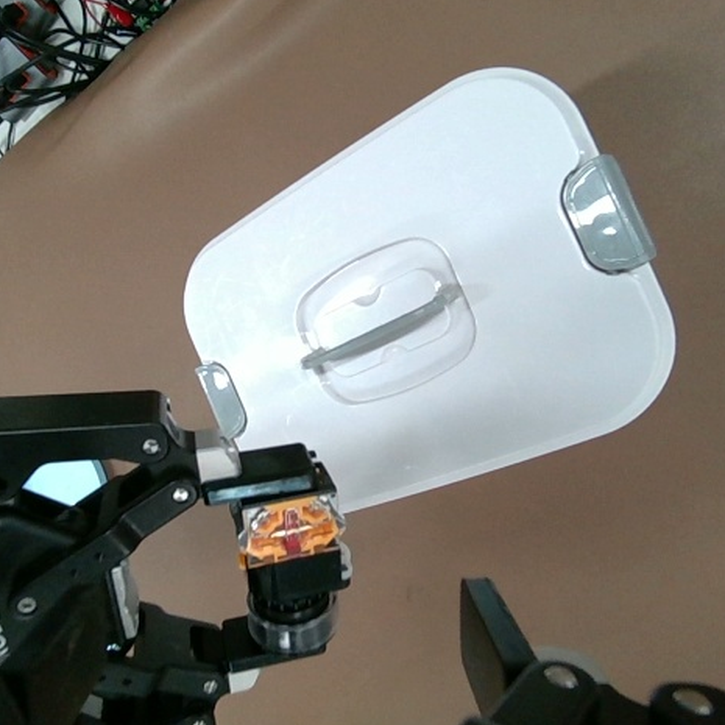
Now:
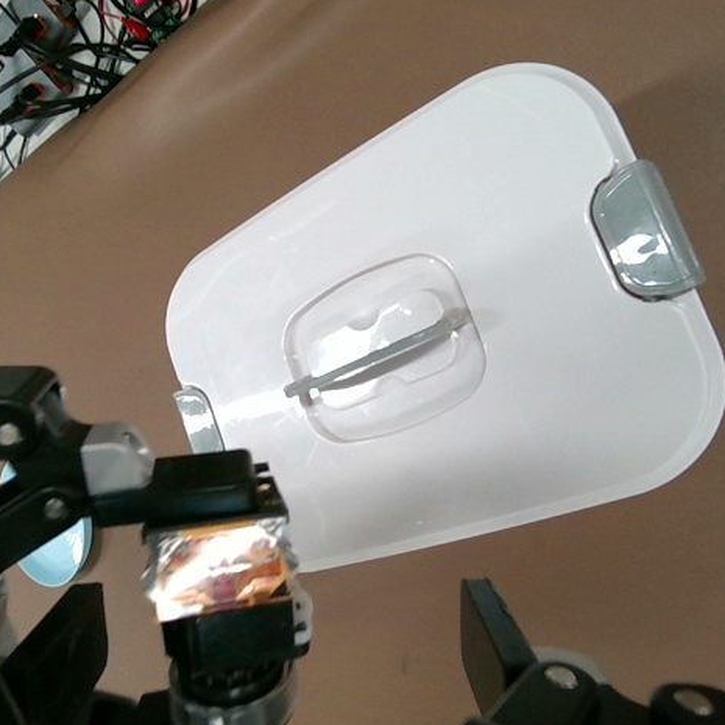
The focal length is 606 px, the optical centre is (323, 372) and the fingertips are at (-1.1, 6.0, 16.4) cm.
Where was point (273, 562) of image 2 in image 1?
[327, 523]
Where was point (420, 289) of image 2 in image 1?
[416, 268]
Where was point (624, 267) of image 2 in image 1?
[590, 246]
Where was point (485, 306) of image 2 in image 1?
[474, 281]
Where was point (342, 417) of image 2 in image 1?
[351, 382]
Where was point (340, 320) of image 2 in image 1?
[346, 298]
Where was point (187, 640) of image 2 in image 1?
[265, 579]
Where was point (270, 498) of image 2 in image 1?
[322, 478]
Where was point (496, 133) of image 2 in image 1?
[478, 131]
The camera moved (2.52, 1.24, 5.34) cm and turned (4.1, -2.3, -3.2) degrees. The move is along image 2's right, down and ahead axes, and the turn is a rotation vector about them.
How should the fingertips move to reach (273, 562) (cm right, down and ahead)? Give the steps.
Same point in image 1: (327, 523)
Lens distortion: small
With the camera's turn undone = (327, 523) rotated by (-4.1, 2.3, 3.2) degrees = (342, 571)
Disparity in x = 342 - 273 = 69 px
Pixels from centre = 342 - 323 = 19 px
Depth = (focal length · move right - pixels from centre · move ahead) / disparity = (606 · 2.52 - 19 · 5.34) / 69 = (1527.12 - 101.46) / 69 = 1425.66 / 69 = 20.7 cm
Right of the camera = (x - centre x) · depth / focal length = (273 - 323) · 20.7 / 606 = -1.7 cm
Down from the camera = (y - centre y) · depth / focal length = (562 - 372) · 20.7 / 606 = 6.5 cm
Offset = (right, down, depth) - fingertips = (-1.7, 6.5, 20.7) - (-1.1, 6.0, 16.4) = (-0.6, 0.5, 4.3) cm
Between the fingers? no
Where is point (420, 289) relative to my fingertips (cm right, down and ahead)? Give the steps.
Same point in image 1: (416, 268)
Lens distortion: small
With the camera's turn undone = (416, 268) rotated by (-4.1, 2.3, 3.2) degrees = (445, 318)
Disparity in y = 318 - 289 = 29 px
Pixels from centre = 318 - 372 = -54 px
Depth = (focal length · move down - pixels from centre · move ahead) / disparity = (606 · 1.24 - (-54) · 5.34) / 29 = (751.44 - (-288.36)) / 29 = 1039.8 / 29 = 35.9 cm
Right of the camera = (x - centre x) · depth / focal length = (420 - 323) · 35.9 / 606 = 5.7 cm
Down from the camera = (y - centre y) · depth / focal length = (289 - 372) · 35.9 / 606 = -4.9 cm
Offset = (right, down, depth) - fingertips = (5.7, -4.9, 35.9) - (-1.1, 6.0, 16.4) = (6.8, -10.9, 19.5) cm
Between the fingers? no
